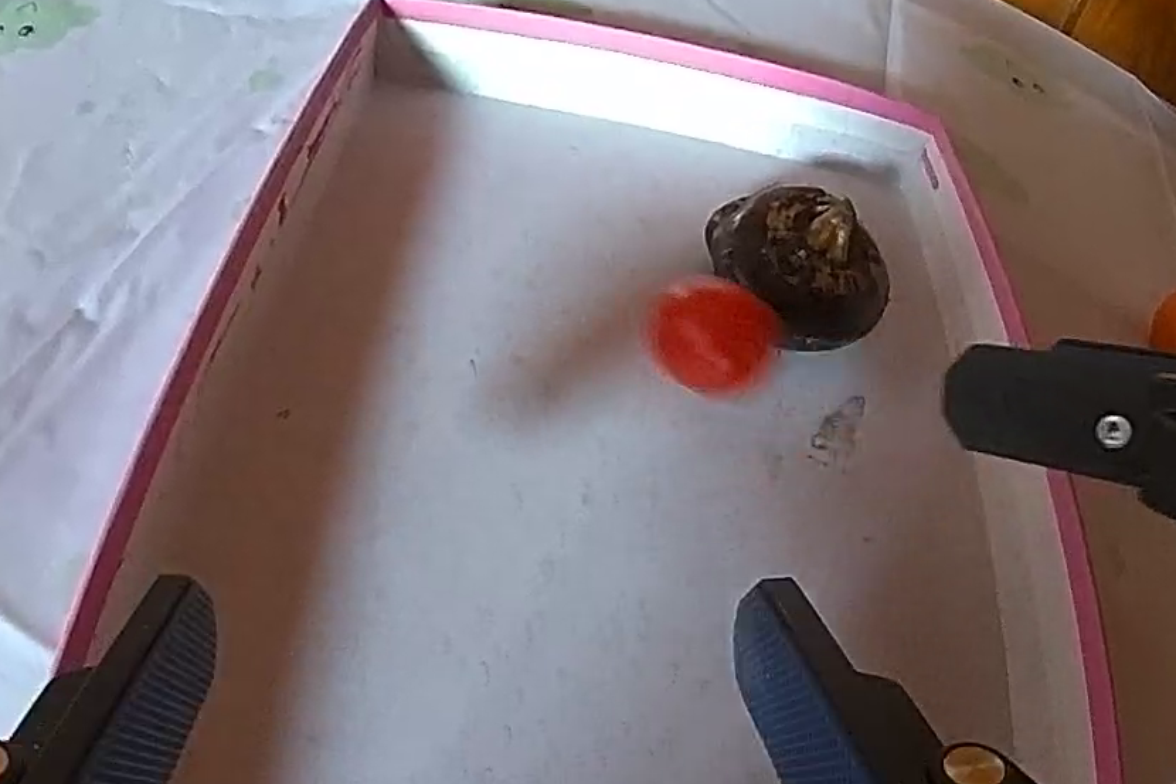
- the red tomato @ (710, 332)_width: 30 mm
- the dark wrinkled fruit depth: 202 mm
